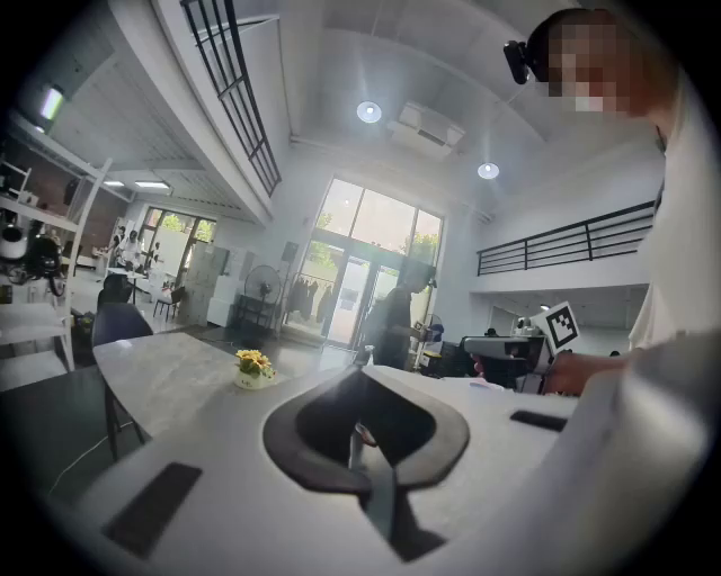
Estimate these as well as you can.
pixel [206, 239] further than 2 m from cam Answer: yes
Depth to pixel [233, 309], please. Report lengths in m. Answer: about 3.41 m
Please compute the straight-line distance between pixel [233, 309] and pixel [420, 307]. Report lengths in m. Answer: about 4.89 m
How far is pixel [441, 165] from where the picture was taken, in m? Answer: about 4.04 m
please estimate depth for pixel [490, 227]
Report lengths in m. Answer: about 4.39 m
